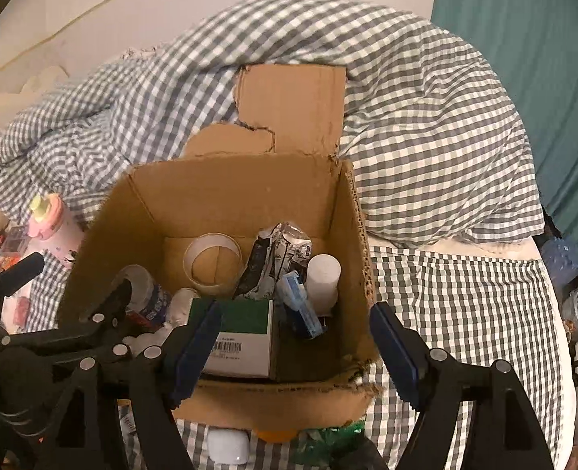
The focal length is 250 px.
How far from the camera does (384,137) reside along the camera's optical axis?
0.224m

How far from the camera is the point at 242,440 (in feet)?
0.643

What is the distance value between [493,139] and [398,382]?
0.912ft

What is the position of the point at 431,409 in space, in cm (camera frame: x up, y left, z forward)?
(-4.7, -3.8, 4.6)

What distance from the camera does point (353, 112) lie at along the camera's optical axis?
0.755ft

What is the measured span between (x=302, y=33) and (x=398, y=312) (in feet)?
1.087

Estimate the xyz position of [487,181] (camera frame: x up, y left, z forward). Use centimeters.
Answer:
(6.2, -22.6, 21.1)

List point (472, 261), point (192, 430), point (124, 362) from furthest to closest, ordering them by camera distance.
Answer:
point (472, 261) > point (192, 430) > point (124, 362)

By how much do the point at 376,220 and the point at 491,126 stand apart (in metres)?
0.192

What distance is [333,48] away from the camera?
0.190 metres

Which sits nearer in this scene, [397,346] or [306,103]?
[397,346]

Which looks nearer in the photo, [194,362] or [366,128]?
[194,362]

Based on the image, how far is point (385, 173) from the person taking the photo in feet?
0.789

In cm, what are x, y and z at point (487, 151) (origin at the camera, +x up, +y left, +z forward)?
(9.3, -21.7, 19.5)

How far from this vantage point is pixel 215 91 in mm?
222

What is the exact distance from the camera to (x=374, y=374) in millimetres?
240

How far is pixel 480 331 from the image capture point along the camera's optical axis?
0.253 metres

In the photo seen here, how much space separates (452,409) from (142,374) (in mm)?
92

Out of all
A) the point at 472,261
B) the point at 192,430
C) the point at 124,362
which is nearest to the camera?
the point at 124,362

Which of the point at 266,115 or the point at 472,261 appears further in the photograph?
the point at 472,261

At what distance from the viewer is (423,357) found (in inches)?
2.65

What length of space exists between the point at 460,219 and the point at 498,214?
0.066 meters

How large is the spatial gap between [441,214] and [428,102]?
13.1 centimetres
